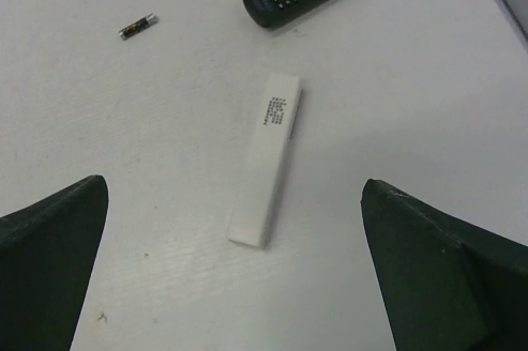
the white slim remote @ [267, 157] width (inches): 1.2
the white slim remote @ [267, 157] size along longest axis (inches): 5.9
